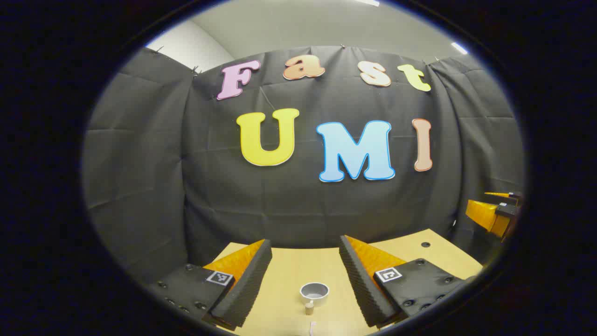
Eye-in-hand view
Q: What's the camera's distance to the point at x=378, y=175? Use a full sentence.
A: The distance between the camera and the point at x=378, y=175 comes out to 27.1 inches.
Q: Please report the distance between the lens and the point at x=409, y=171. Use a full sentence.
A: In camera coordinates, the point at x=409, y=171 has a depth of 26.4 inches.
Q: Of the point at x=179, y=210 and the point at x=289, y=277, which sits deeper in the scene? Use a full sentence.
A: In terms of distance to the camera, between the point at x=179, y=210 and the point at x=289, y=277 the larger belongs to the point at x=179, y=210.
